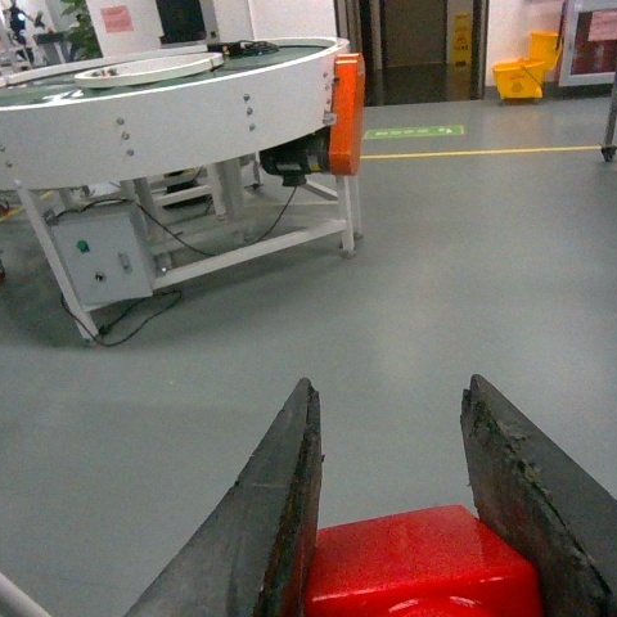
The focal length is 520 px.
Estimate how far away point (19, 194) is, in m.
1.64
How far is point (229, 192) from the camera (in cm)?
239.1
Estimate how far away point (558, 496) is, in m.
0.07
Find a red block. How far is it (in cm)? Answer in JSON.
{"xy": [422, 564], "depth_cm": 7.3}
